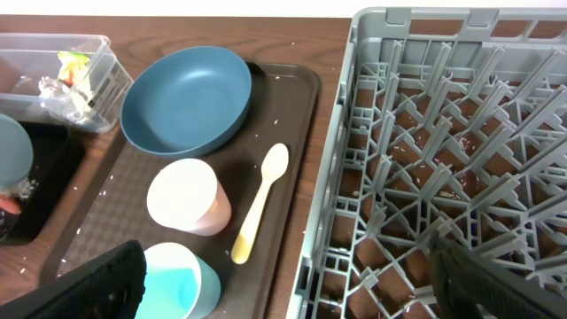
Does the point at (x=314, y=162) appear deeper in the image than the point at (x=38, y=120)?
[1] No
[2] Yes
1
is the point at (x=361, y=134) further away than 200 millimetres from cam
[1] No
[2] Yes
2
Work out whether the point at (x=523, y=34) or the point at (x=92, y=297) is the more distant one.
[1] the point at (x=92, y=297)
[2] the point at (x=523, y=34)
2
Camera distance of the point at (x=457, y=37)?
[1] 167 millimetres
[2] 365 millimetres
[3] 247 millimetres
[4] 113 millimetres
2
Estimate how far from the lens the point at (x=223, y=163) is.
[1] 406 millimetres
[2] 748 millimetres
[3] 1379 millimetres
1
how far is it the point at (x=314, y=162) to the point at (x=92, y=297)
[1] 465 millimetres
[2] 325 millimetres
2
